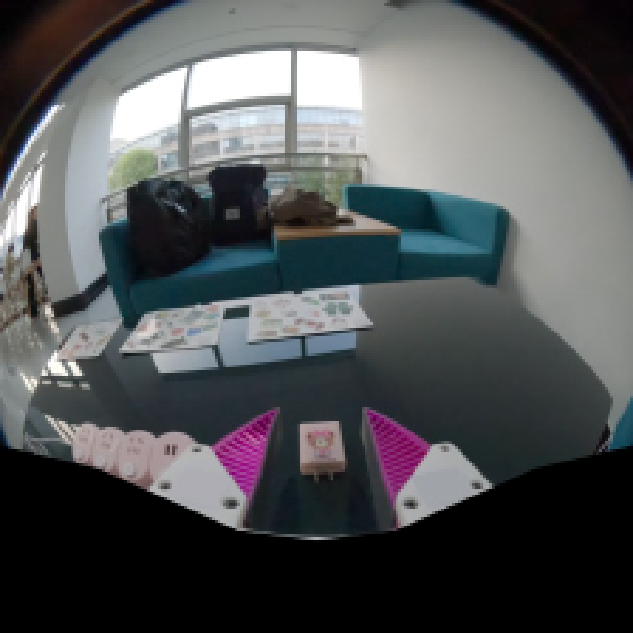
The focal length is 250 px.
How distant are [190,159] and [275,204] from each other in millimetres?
2356

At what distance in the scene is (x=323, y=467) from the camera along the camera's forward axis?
0.188 metres

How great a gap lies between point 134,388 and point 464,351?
1.676 feet

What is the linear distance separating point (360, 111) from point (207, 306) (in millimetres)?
3152

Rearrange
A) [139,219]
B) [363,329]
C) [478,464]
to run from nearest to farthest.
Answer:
[478,464]
[363,329]
[139,219]

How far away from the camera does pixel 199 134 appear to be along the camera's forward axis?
2.056m

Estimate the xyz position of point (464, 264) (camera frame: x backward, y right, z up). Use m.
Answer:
(-0.989, 0.690, 0.241)

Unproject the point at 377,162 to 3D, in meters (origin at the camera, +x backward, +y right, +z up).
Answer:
(-2.194, 0.635, 1.619)

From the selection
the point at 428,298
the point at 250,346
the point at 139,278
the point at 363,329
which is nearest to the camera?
the point at 250,346

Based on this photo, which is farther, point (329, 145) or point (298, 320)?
point (329, 145)

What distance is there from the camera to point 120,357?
33.5cm

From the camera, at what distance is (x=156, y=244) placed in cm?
72.5

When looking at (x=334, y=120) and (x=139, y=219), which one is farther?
(x=334, y=120)

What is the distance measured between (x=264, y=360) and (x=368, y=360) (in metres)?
0.148

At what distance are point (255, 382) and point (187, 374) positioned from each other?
10.6 cm

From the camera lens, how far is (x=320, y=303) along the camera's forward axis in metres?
0.484

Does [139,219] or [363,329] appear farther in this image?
[139,219]

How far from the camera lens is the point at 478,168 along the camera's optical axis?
3.281ft

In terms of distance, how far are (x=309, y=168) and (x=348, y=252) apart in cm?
222.6

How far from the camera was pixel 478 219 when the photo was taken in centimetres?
105.1

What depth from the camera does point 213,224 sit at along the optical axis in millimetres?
1094

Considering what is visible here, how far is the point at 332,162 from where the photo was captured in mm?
2498

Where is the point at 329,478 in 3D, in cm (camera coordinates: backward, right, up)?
(-19.1, 1.1, -15.0)
